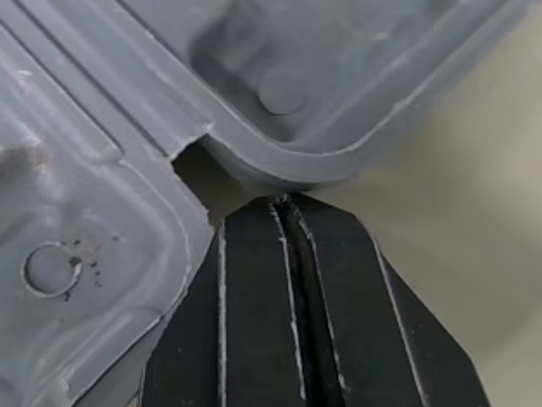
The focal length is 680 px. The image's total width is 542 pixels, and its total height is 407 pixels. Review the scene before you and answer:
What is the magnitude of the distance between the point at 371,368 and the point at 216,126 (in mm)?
43

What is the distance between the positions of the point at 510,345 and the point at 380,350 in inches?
1.96

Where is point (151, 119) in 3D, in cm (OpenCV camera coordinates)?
(-1.7, -1.2, 9.2)

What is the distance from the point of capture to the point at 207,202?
103mm

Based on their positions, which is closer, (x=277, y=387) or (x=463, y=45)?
(x=277, y=387)

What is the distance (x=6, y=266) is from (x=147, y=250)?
21mm

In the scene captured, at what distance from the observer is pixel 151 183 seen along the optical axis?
0.294 feet

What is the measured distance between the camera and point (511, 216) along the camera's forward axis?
0.112 m

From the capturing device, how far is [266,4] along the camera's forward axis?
0.113 m

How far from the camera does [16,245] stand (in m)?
0.093

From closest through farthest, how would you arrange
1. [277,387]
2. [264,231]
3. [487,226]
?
[277,387], [264,231], [487,226]

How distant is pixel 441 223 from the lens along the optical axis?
0.355 ft

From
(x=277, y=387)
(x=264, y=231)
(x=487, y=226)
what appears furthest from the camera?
(x=487, y=226)

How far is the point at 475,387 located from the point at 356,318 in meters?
0.012

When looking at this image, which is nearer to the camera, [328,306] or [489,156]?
[328,306]

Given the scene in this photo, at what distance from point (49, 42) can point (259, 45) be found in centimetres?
3.5

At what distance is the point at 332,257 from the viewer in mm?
80

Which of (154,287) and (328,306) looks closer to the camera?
(328,306)

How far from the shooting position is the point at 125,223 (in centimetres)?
9.3

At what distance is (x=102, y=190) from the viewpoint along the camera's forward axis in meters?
0.092

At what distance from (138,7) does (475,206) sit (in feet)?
0.202

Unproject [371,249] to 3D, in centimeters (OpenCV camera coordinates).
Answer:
(1.2, 0.6, 8.4)

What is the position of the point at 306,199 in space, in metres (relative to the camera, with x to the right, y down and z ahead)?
(0.005, -0.001, 0.096)
